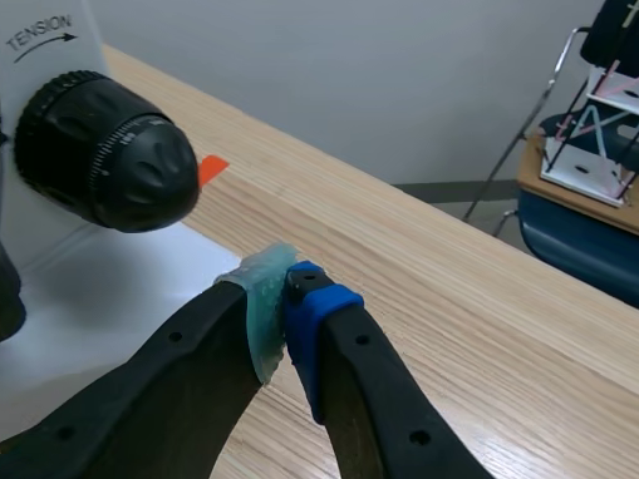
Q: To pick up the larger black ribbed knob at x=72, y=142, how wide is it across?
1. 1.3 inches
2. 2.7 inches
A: 2
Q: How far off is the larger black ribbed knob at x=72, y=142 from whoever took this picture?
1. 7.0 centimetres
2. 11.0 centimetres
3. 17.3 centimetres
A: 3
